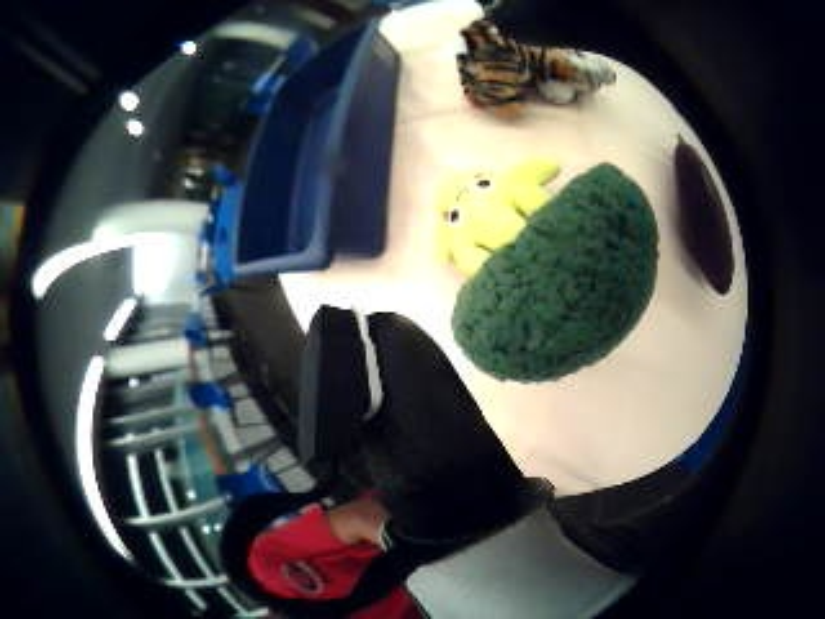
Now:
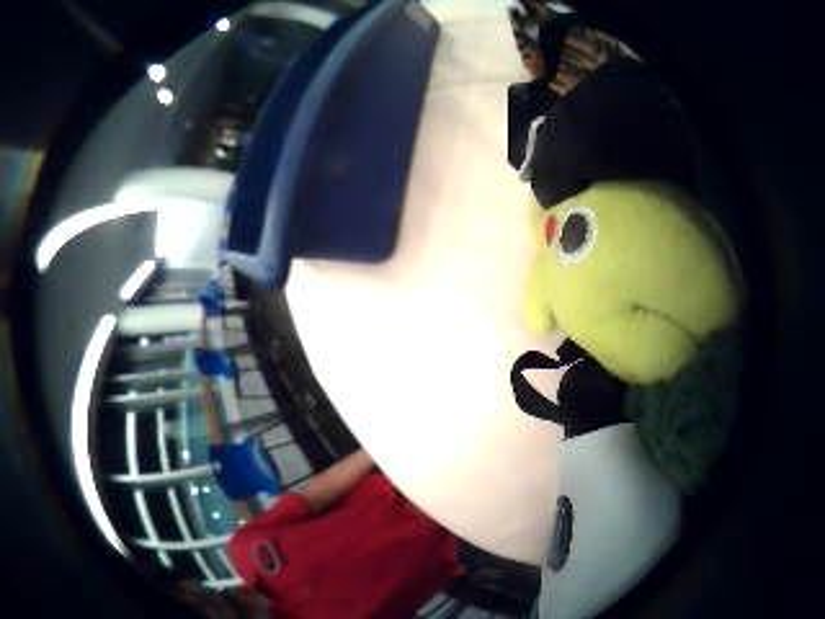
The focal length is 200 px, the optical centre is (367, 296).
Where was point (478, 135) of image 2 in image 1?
[434, 161]
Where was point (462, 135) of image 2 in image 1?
[423, 162]
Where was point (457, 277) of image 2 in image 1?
[430, 260]
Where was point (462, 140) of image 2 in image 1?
[423, 166]
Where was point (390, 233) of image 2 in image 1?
[381, 236]
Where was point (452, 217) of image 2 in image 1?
[421, 221]
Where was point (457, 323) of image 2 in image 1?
[436, 291]
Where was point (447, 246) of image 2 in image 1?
[420, 240]
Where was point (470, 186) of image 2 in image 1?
[431, 198]
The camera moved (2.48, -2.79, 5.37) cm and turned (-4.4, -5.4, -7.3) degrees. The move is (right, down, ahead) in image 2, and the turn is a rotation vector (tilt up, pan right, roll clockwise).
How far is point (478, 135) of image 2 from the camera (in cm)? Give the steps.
Same point in image 1: (434, 161)
Lens distortion: too large to triangulate
Depth by eye ~ 10.6 cm
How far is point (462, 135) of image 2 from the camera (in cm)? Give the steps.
Same point in image 1: (423, 162)
Lens distortion: too large to triangulate
Depth by eye ~ 11.4 cm
